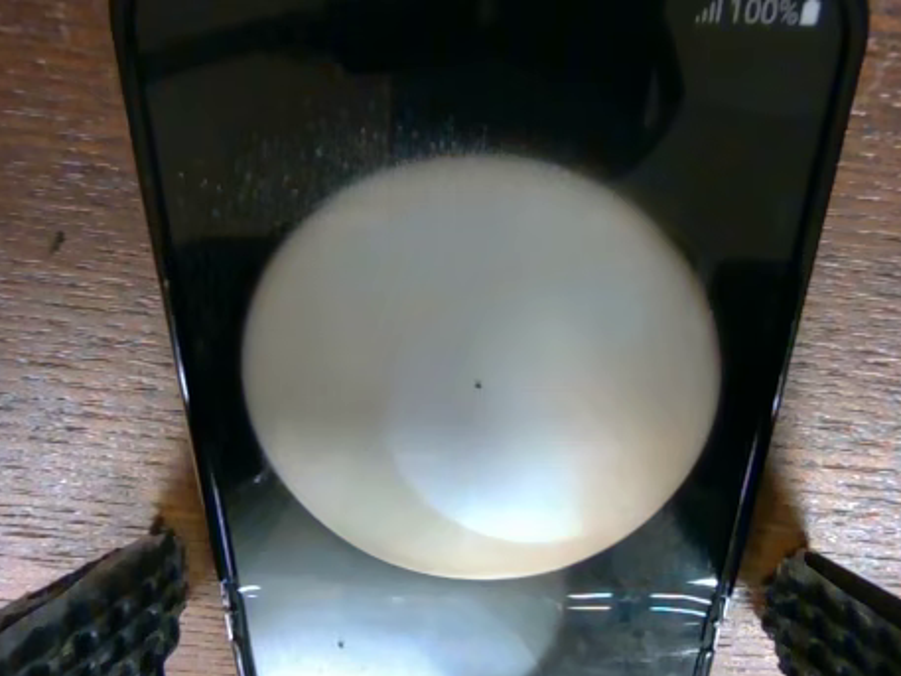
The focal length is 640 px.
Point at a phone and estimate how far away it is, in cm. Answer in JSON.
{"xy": [679, 97], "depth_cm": 6.5}
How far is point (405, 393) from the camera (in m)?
0.076
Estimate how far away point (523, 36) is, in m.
0.063
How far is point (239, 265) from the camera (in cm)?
7.2
